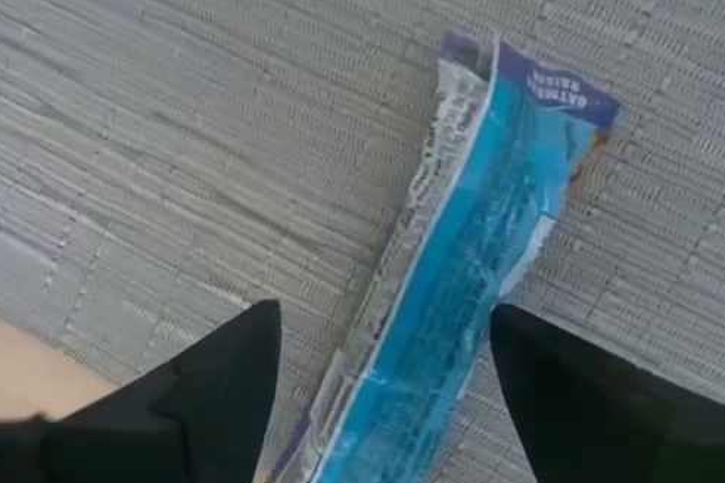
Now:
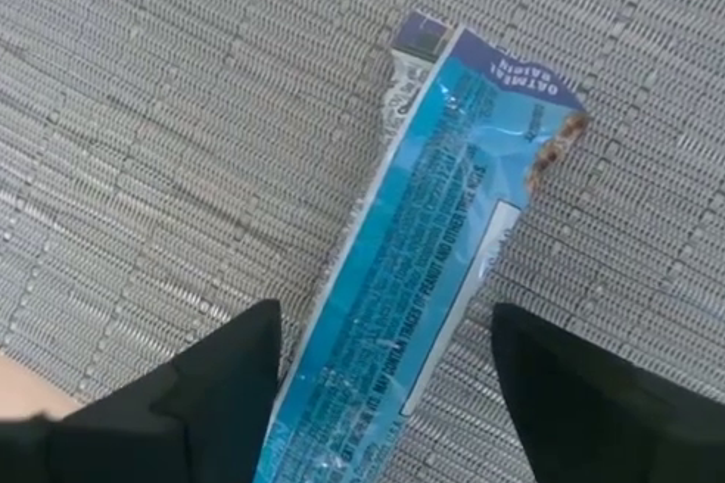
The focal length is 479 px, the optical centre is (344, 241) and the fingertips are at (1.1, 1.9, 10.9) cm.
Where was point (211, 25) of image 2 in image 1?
[248, 44]
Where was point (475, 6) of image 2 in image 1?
[496, 19]
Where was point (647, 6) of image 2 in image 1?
[660, 15]
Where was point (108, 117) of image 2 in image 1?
[154, 131]
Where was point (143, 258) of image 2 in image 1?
[188, 261]
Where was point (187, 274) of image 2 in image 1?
[230, 276]
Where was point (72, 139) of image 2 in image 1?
[122, 152]
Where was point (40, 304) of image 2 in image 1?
[93, 305]
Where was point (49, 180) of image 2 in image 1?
[100, 191]
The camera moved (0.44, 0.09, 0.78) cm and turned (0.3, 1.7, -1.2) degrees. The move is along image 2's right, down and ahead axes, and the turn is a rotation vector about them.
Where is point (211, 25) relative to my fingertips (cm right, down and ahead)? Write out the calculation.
In image 1: (248, 44)
Lens distortion: small
With the camera's turn undone = (248, 44) rotated by (-0.3, -1.7, 1.2) degrees = (238, 44)
Parallax in x = 238 - 211 = 27 px
Pixels from centre = 238 - 344 = -106 px
Depth = (focal length · move right - pixels from centre · move ahead) / parallax = (479 · 0.44 - (-106) · 0.78) / 27 = (210.76 - (-82.68)) / 27 = 293.44 / 27 = 10.9 cm
Right of the camera = (x - centre x) · depth / focal length = (211 - 344) · 10.9 / 479 = -3.0 cm
Down from the camera = (y - centre y) · depth / focal length = (25 - 241) · 10.9 / 479 = -4.9 cm
Offset = (right, down, depth) - fingertips = (-3.0, -4.9, 10.9) - (1.1, 1.9, 10.9) = (-4.1, -6.8, 0.0) cm
Is that point where the fingertips would close? no
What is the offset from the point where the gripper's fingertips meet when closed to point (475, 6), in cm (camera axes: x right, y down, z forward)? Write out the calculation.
In image 1: (496, 19)
Lens distortion: small
With the camera's turn undone = (496, 19) rotated by (-0.3, -1.7, 1.2) degrees = (485, 27)
Parallax in y = 27 - 6 = 21 px
Pixels from centre = 27 - 241 = -214 px
Depth = (focal length · move down - pixels from centre · move ahead) / parallax = (479 · 0.09 - (-214) · 0.78) / 21 = (43.11 - (-166.92)) / 21 = 210.03 / 21 = 10.0 cm
Right of the camera = (x - centre x) · depth / focal length = (475 - 344) · 10.0 / 479 = 2.7 cm
Down from the camera = (y - centre y) · depth / focal length = (6 - 241) · 10.0 / 479 = -4.9 cm
Offset = (right, down, depth) - fingertips = (2.7, -4.9, 10.0) - (1.1, 1.9, 10.9) = (1.6, -6.8, -0.9) cm
Is that point where the fingertips would close? no
